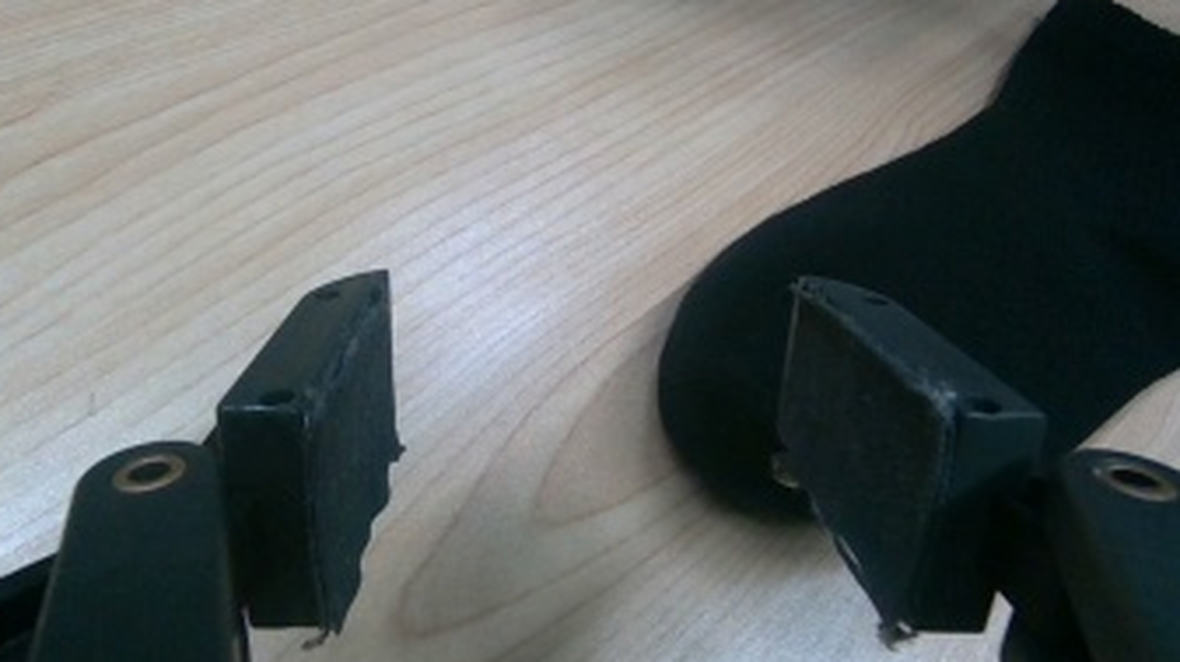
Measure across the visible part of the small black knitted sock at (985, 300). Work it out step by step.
Real span ~ 8.1 cm
Opposite edges: (886, 165), (1086, 436)
Apparent span = sqrt((1086 - 886)**2 + (436 - 165)**2) = 337 px
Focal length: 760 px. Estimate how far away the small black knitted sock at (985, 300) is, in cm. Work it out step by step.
Depth = focal length * real span / apparent span = 760 * 8.1 / 337 = 18.3 cm
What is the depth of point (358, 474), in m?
0.085
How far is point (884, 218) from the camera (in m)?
0.187
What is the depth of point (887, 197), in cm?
19.3
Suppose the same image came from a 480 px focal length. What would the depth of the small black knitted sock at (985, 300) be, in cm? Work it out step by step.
Depth = focal length * real span / apparent span = 480 * 8.1 / 337 = 11.5 cm
